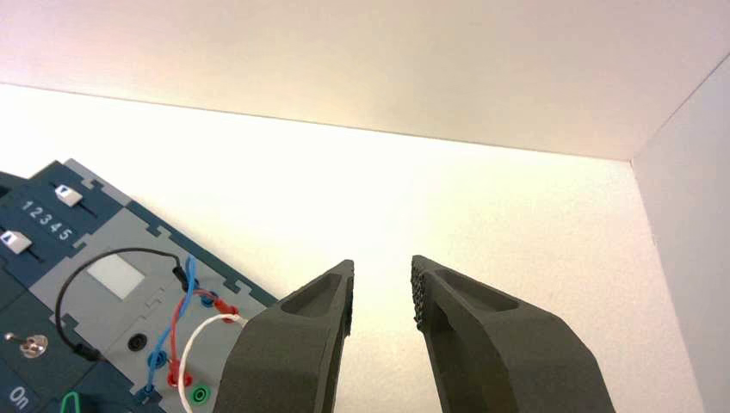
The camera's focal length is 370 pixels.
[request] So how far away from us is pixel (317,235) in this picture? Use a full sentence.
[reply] Pixel (317,235) has a depth from the camera of 436 millimetres.
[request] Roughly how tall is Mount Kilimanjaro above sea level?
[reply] About 5,895 metres
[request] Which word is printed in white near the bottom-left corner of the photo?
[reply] On
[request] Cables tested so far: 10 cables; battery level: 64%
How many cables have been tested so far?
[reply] So far, 10 cables have been tested.
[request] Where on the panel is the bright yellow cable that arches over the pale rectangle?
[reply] The cable arching over the pale rectangle is black, not yellow.
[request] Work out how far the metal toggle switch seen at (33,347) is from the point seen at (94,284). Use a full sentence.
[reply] The metal toggle switch seen at (33,347) and the point seen at (94,284) sit about 58 millimetres from each other.
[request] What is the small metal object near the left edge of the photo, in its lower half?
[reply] A toggle switch
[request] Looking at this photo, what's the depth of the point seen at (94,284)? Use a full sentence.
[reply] The distance from the camera to the point seen at (94,284) is 315 millimetres.
